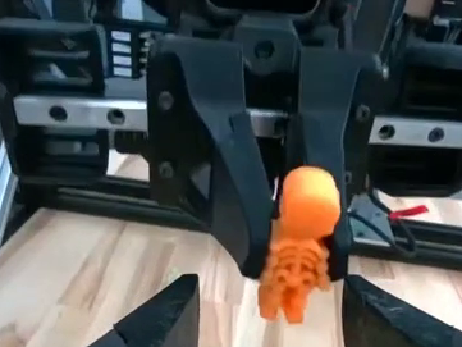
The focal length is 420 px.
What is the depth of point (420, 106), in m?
0.161
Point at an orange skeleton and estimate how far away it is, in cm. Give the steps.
Position in the image: (294, 274)
Edge pixels: (271, 238), (328, 252)
Apparent size = sqrt((328 - 271)^2 + (252 - 238)^2) = 59 px
Actual size: about 1.2 cm
Distance from the camera = focal length * actual size / apparent size = 420 * 1.2 / 59 = 8.5 cm
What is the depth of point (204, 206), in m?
0.126
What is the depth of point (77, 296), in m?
0.413
